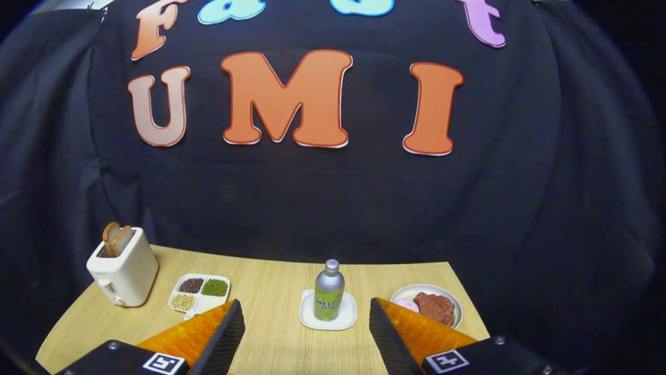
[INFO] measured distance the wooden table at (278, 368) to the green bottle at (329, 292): 21.3 cm
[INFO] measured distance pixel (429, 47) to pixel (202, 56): 60.9 cm
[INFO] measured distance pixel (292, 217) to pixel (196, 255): 34.1 cm
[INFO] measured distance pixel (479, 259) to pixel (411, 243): 29.6 cm
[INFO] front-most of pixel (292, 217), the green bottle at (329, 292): The green bottle at (329, 292)
